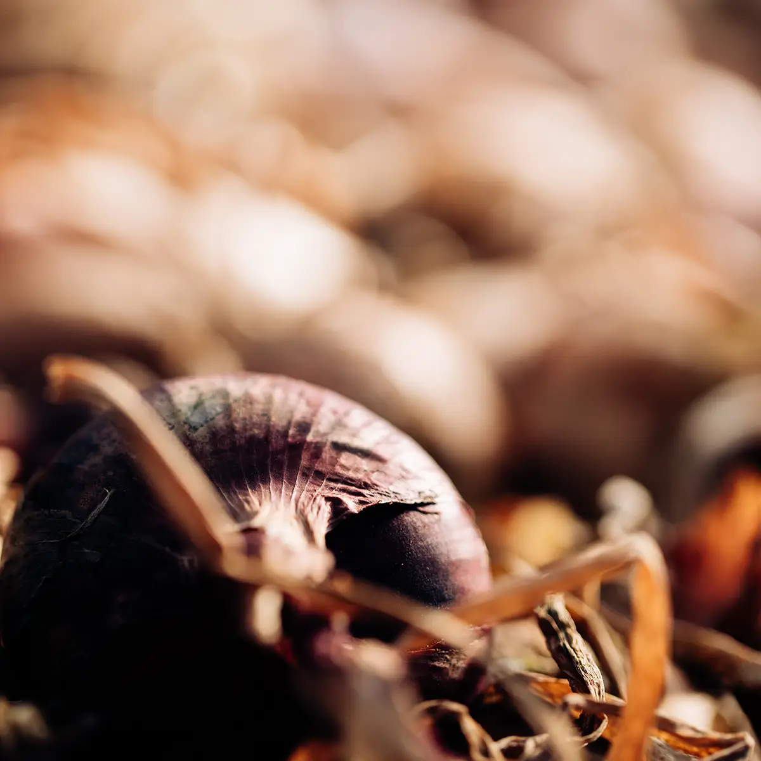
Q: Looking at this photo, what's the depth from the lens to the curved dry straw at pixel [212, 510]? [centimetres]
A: 18.3
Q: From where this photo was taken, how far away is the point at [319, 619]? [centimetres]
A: 18.7
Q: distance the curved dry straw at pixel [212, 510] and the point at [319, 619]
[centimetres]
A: 2.3
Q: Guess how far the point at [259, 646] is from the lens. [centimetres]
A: 18.7
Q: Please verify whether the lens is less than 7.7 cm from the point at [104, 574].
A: No
